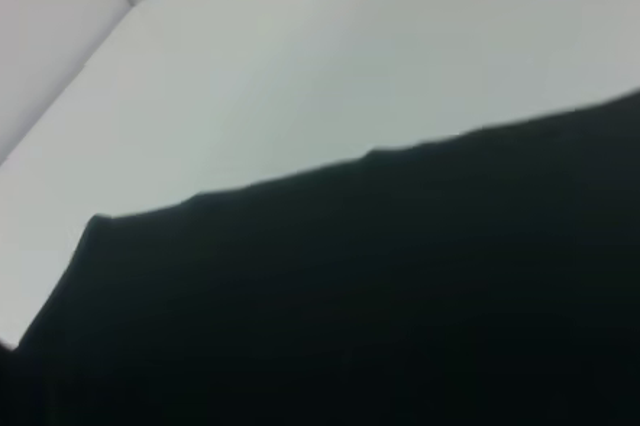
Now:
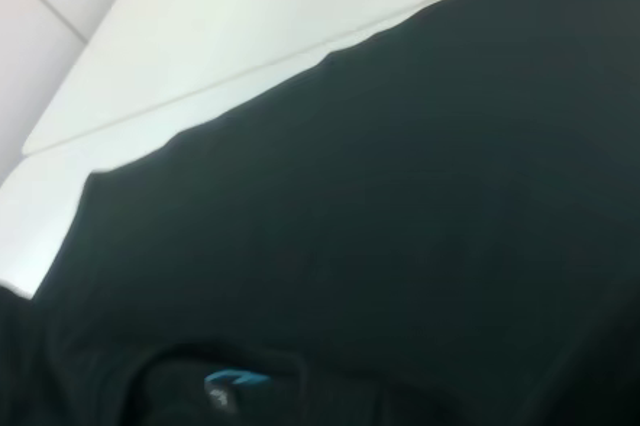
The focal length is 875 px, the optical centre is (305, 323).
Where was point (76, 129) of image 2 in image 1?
out of view
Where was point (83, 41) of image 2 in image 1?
out of view
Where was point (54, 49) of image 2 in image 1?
out of view
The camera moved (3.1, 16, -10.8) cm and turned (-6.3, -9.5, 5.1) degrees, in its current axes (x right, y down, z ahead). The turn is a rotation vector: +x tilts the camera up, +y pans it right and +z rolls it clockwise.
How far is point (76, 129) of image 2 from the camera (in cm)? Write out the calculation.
Same point in image 1: out of view, so can't triangulate
Estimated depth: about 86.5 cm
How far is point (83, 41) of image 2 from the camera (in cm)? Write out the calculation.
Same point in image 1: out of view, so can't triangulate
Estimated depth: about 103.8 cm
